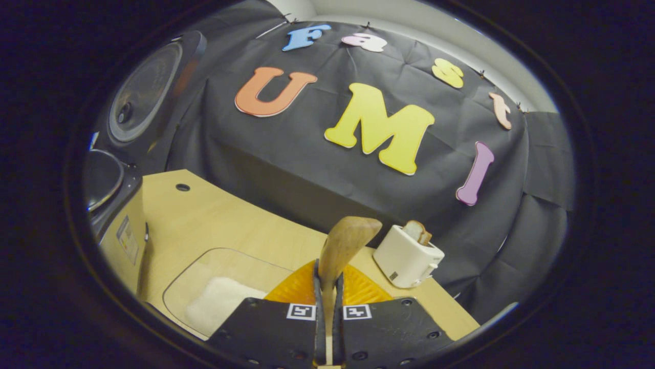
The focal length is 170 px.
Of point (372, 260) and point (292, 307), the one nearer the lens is point (292, 307).
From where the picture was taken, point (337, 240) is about 100 mm away.
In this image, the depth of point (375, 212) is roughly 574 mm.
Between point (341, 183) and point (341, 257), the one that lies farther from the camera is point (341, 183).
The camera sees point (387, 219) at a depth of 575 mm.
